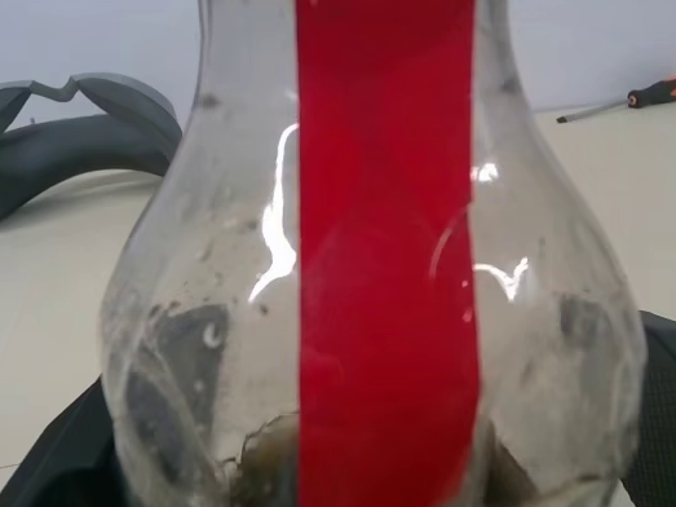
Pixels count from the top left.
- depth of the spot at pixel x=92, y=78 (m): 0.34
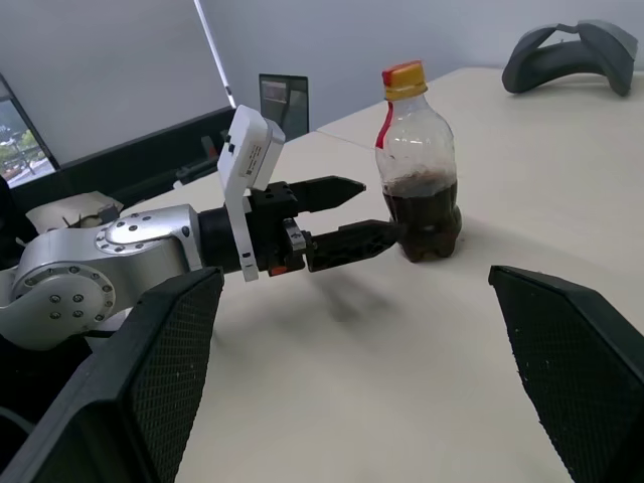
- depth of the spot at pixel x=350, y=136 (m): 0.71
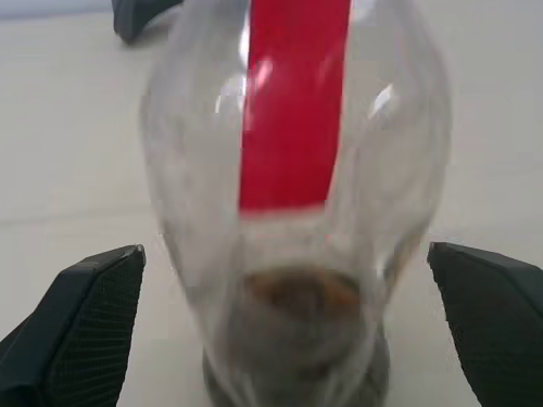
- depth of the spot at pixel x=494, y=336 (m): 0.08
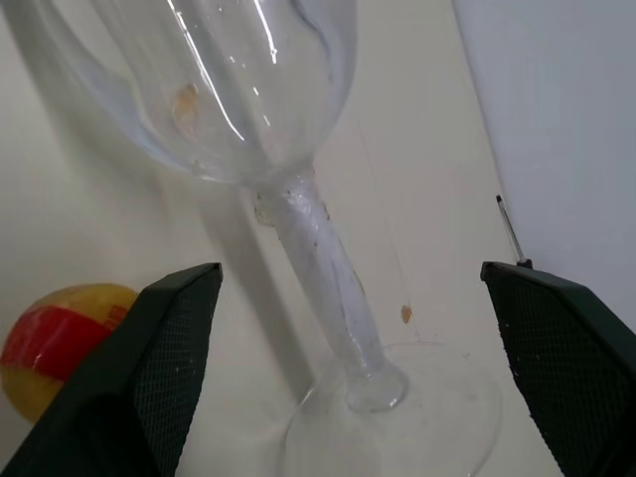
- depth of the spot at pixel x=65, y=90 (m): 0.11
